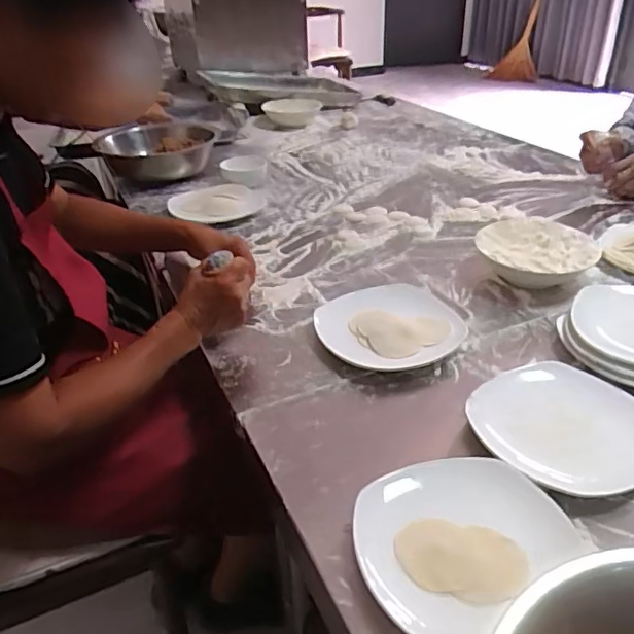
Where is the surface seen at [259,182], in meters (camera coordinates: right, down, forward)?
(-0.119, -0.279, 1.235)

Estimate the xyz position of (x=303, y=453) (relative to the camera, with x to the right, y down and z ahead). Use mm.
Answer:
(-14, 139, 603)

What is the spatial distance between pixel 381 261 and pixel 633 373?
40.6cm

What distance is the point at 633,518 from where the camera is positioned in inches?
20.70

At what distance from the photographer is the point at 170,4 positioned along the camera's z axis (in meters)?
1.939

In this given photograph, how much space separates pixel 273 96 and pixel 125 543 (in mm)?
1351

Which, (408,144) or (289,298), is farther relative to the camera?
(408,144)

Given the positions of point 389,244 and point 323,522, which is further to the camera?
point 389,244

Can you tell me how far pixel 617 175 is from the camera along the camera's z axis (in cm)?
111.0

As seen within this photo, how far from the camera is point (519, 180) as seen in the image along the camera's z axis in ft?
4.037

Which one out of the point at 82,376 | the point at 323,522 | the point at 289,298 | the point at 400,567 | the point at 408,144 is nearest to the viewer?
the point at 400,567

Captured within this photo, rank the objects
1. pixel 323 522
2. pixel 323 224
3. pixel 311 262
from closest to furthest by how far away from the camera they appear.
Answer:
1. pixel 323 522
2. pixel 311 262
3. pixel 323 224

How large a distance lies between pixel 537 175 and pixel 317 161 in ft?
1.596

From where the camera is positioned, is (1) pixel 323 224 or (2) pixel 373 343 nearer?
(2) pixel 373 343

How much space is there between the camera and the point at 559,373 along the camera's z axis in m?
0.654

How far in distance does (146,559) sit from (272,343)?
1.013 ft

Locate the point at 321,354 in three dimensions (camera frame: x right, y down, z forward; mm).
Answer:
(6, 47, 743)

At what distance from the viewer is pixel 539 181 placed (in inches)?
48.13

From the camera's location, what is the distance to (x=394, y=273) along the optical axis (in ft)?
2.997

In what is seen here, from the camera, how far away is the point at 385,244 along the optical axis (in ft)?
3.278

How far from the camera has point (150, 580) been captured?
41.78 inches

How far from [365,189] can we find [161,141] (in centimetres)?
49.6
